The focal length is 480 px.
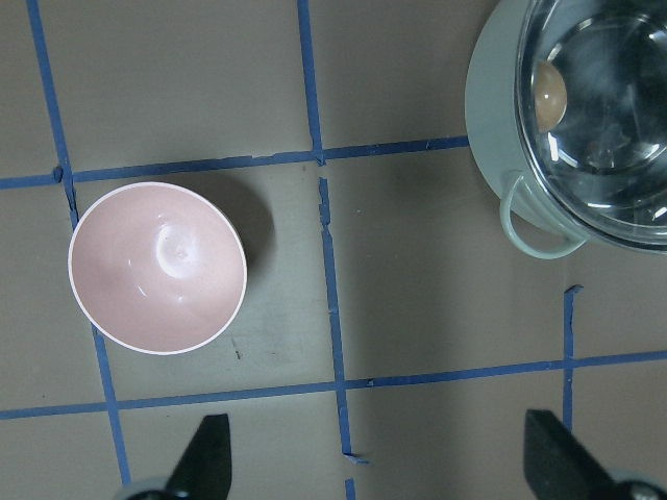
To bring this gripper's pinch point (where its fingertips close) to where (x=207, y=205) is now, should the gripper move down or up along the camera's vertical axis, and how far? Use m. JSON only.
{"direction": "up", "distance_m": 0.095}

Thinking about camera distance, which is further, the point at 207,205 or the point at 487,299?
the point at 487,299

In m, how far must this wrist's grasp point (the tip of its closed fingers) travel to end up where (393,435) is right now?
0.39

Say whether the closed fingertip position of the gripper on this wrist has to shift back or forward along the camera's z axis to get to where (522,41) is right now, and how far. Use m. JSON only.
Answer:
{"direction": "forward", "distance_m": 0.154}

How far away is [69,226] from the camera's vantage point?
1.524ft

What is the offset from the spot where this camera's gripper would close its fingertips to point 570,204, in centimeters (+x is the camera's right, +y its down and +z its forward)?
(15.1, -9.0, 17.7)

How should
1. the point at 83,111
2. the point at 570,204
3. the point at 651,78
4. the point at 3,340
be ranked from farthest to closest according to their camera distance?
the point at 3,340 > the point at 83,111 > the point at 651,78 > the point at 570,204

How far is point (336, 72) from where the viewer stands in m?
0.44

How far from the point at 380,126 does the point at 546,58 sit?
5.89 inches

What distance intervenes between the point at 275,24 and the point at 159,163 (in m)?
0.17

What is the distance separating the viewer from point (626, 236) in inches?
13.66

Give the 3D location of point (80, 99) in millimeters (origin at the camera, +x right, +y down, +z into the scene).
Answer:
(-236, -137, 440)

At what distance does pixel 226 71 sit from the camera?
0.44 metres

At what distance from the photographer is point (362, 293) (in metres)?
0.48

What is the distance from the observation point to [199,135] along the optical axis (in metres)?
0.45

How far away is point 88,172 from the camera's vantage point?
0.45 m

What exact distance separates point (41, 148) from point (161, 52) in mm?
145

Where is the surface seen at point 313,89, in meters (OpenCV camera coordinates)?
(-0.023, -0.147, 0.443)

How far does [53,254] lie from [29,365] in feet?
0.40

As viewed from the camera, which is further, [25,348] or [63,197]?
[25,348]

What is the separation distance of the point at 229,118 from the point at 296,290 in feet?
0.58

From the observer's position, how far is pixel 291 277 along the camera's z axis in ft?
1.57

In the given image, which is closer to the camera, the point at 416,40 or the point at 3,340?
the point at 416,40

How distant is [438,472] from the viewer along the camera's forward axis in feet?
1.73

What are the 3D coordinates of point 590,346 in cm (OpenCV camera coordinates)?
(26.2, 10.1, 50.0)

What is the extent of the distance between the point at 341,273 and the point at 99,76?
0.945 ft

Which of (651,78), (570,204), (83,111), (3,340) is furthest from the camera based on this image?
(3,340)
